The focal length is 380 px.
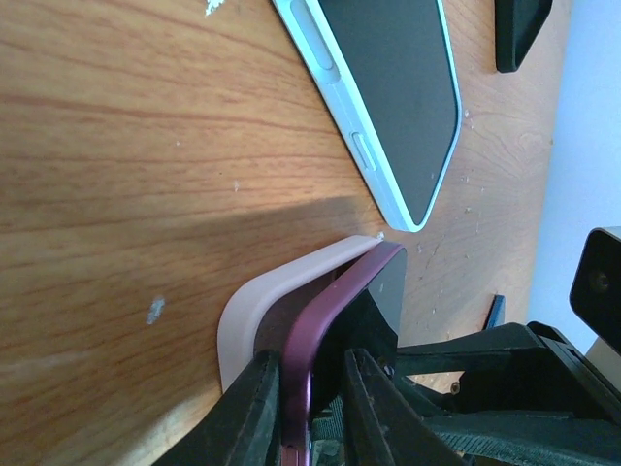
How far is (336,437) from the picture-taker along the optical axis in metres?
0.095

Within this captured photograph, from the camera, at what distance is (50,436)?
0.220 feet

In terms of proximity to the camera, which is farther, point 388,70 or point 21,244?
point 388,70

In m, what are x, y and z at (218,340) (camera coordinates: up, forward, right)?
(-0.026, 0.094, -0.022)

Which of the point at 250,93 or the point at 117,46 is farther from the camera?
the point at 250,93

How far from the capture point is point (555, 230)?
0.653 m

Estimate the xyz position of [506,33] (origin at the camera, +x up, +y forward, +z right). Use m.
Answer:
(0.136, 0.256, 0.135)

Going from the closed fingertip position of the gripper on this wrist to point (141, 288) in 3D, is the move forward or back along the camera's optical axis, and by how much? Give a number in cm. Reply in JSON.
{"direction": "back", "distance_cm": 1.8}

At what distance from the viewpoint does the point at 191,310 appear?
8.8cm

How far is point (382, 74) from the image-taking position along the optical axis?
0.118m

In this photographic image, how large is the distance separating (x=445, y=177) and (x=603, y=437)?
0.138 meters

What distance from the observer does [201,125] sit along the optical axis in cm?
8.3

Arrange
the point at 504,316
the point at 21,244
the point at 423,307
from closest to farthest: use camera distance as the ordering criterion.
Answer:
the point at 21,244, the point at 423,307, the point at 504,316

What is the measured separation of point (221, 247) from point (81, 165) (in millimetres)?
36

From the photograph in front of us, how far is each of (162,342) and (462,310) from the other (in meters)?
0.262

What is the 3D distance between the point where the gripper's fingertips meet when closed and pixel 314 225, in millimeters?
46

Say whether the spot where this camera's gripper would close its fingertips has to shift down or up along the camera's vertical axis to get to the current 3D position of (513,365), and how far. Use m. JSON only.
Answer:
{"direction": "down", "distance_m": 0.024}

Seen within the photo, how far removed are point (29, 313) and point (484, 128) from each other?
0.286 m

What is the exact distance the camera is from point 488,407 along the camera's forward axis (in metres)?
0.177

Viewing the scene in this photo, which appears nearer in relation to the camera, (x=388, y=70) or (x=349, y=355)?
(x=349, y=355)

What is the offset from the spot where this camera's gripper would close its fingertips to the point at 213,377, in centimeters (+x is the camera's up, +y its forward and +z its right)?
(-0.2, 0.1, -2.5)

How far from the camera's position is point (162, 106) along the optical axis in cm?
7.5

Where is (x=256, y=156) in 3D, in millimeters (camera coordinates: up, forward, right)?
(20, 98, -13)

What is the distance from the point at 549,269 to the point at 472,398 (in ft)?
1.954

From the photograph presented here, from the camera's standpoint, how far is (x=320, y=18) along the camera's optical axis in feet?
0.297

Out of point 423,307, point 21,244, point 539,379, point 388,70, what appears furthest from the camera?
point 423,307

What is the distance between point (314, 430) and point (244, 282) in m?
0.040
